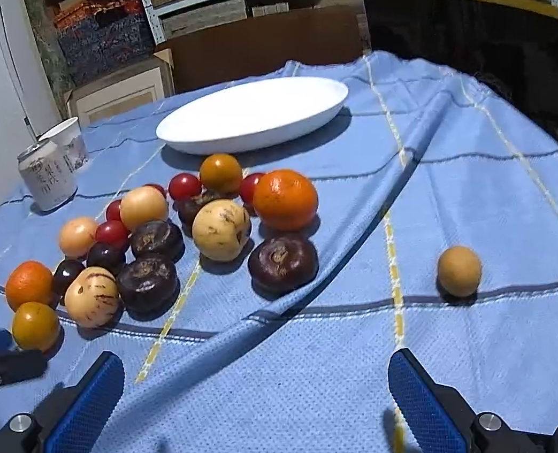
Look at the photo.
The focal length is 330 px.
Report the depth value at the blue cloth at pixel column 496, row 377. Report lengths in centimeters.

12.2

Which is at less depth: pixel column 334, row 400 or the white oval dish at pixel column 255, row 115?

pixel column 334, row 400

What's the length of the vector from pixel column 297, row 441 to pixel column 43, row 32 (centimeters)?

202.5

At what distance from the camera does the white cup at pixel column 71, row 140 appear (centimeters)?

42.7

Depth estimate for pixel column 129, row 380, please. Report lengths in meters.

0.157

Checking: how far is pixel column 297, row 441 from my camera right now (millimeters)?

121

